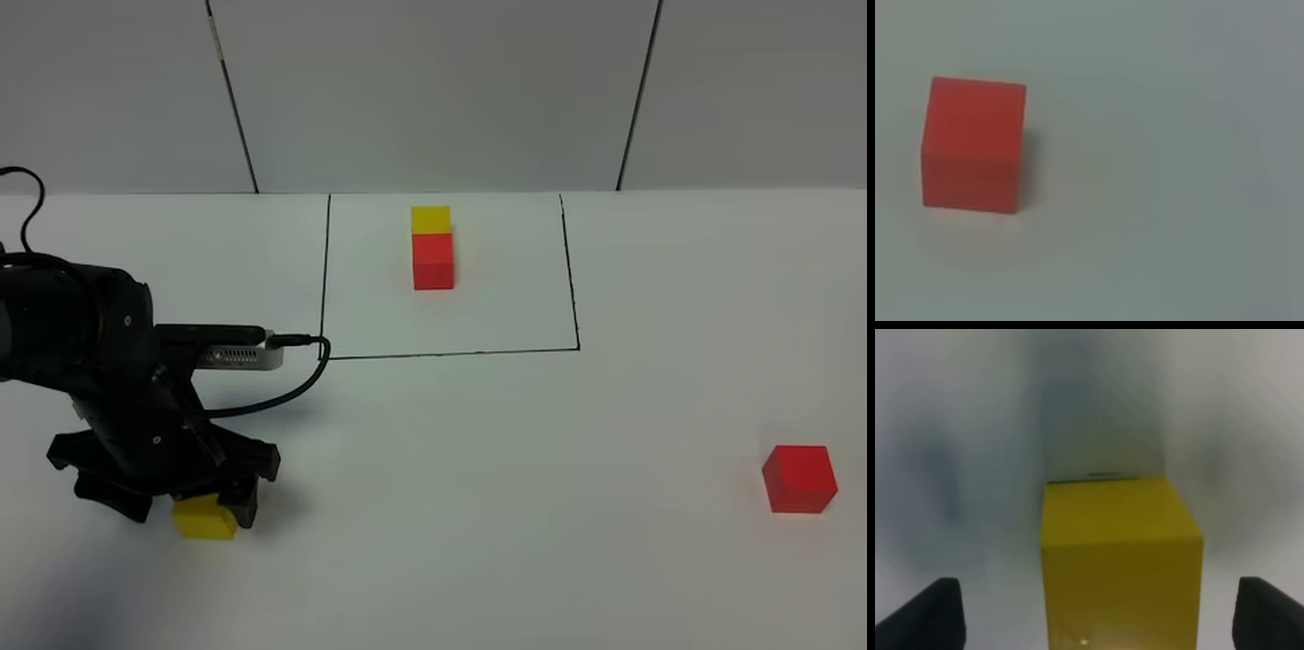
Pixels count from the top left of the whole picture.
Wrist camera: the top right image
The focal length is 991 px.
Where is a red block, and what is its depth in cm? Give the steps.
Pixel: (973, 146)
Opposite edges: (968, 209), (977, 80)
Span in pixels = √((977 - 968)² + (209 - 80)²) = 129 px
Physical span ≈ 5.4 cm
Depth = focal length × physical span / span in pixels = 991 × 5.4 / 129 = 41.5 cm
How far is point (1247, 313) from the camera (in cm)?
39.3
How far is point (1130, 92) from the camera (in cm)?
46.2
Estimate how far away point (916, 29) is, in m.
0.481
